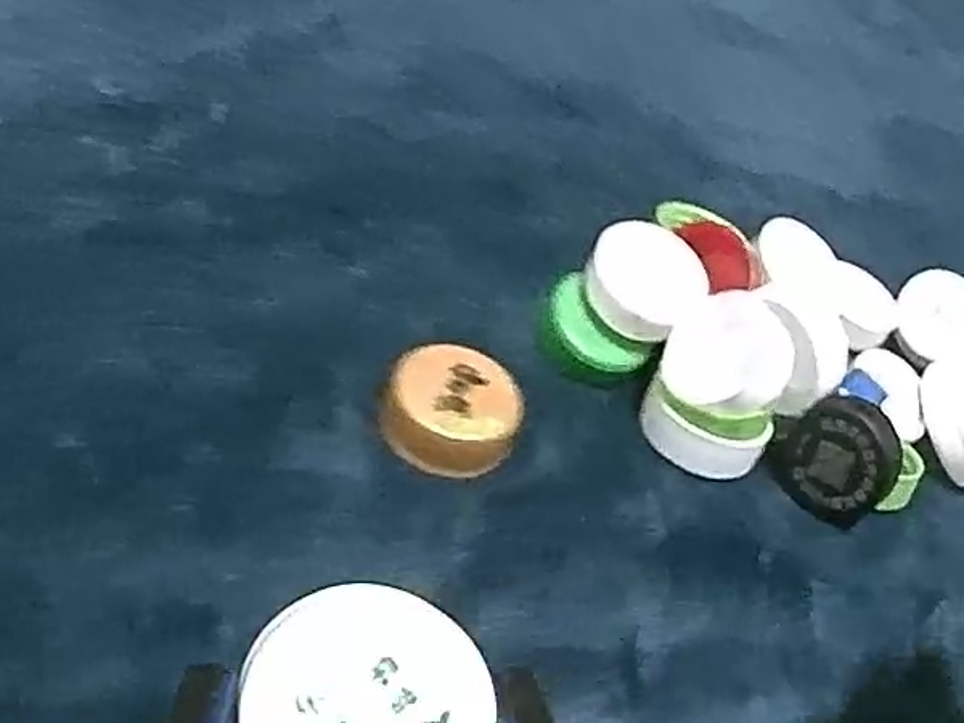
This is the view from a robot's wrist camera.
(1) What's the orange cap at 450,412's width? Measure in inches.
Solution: 1.2 in
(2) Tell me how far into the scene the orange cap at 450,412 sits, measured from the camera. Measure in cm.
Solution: 21.0 cm
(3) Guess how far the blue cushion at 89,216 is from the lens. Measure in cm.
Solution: 24.5 cm
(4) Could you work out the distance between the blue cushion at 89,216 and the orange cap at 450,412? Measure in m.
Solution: 0.110 m
